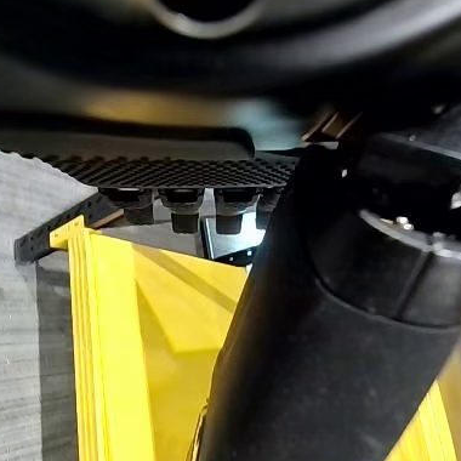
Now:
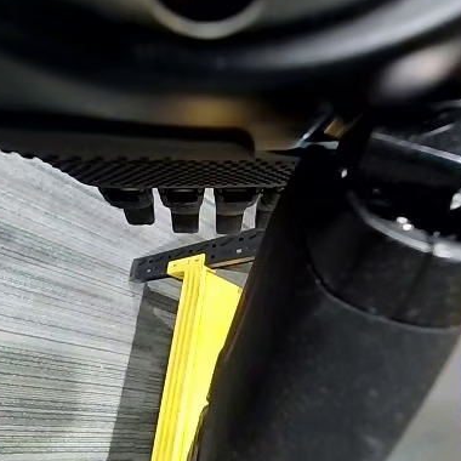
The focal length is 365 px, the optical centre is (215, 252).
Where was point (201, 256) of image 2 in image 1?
[80, 218]
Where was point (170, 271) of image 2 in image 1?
[53, 242]
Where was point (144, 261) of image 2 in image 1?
[26, 240]
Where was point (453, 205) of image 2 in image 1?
on the gripper
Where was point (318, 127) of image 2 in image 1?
on the gripper
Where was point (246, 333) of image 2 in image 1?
on the gripper
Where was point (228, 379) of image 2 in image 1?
on the gripper
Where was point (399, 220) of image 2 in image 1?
on the gripper
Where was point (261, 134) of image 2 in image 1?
on the gripper
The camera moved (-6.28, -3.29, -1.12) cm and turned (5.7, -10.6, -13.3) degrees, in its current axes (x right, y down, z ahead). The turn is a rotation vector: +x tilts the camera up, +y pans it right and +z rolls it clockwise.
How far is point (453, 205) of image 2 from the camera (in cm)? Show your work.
In image 1: it moves with the camera, so can't triangulate
Depth by eye ≈ 5.8 cm
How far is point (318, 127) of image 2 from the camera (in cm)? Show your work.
In image 1: it moves with the camera, so can't triangulate
Depth by eye ≈ 6.0 cm
